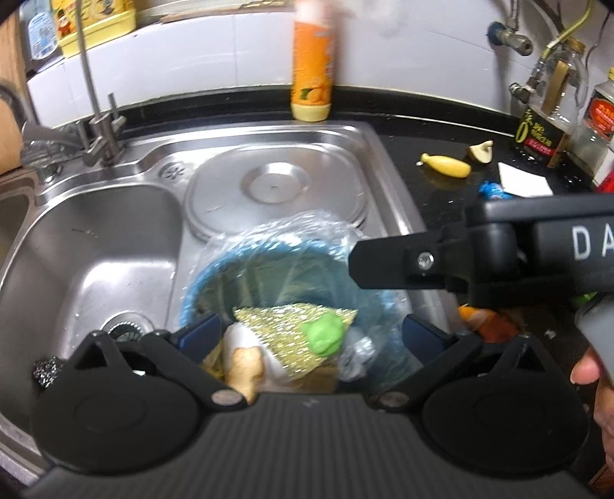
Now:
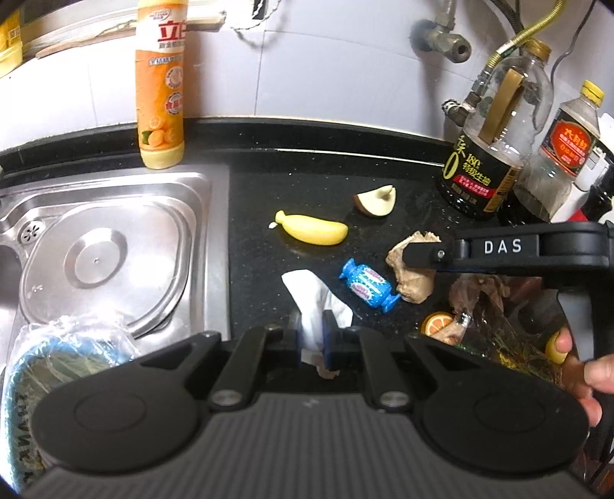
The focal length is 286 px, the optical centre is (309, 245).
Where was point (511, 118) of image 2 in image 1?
[561, 97]
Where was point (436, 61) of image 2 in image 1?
[505, 53]
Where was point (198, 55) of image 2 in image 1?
[338, 34]
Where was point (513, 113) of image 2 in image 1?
[562, 94]
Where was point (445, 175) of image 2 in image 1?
[518, 140]
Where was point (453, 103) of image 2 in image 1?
[517, 85]
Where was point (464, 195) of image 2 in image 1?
[533, 154]
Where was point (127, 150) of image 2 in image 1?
[269, 108]
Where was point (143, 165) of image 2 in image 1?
[293, 118]
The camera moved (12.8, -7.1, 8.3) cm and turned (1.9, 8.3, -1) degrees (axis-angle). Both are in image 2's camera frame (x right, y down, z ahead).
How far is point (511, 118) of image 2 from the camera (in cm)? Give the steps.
Same point in image 1: (561, 97)
Lens distortion: too large to triangulate
Depth ≈ 26.2 cm
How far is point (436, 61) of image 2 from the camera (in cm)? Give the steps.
Same point in image 1: (505, 53)
Lens distortion: too large to triangulate
Depth ≈ 30.5 cm
